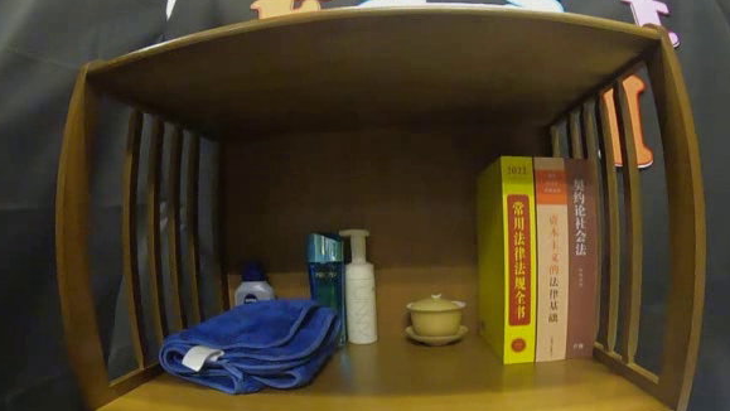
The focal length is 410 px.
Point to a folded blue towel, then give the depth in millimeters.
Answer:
(254, 346), 397 millimeters

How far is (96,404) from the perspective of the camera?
0.301m

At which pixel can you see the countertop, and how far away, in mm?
[411, 397], 345 mm

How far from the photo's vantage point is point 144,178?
49.2cm

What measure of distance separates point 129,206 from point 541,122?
1.957 feet

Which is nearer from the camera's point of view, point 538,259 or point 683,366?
point 683,366

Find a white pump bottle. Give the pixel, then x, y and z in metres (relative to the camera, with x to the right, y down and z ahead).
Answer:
(359,289), at (-0.009, 0.137, 0.583)

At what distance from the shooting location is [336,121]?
2.047 feet

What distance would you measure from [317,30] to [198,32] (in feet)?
3.294

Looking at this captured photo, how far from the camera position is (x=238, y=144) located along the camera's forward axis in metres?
0.695

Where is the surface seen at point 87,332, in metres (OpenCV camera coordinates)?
(-0.281, 0.122, 0.322)

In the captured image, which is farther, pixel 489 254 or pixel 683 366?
pixel 489 254

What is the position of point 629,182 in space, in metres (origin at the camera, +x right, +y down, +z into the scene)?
(0.265, -0.040, 0.360)

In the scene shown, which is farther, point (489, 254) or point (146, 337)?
point (489, 254)

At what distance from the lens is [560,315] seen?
42.7 cm

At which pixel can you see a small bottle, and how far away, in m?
(254, 289), 0.607 m

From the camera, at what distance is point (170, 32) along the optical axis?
3.686ft

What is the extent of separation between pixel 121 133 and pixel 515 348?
109.9 centimetres

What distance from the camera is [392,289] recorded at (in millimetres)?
624

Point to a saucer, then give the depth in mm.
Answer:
(436,341), 526 mm

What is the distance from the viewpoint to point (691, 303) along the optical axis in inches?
9.43

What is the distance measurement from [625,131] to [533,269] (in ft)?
0.692
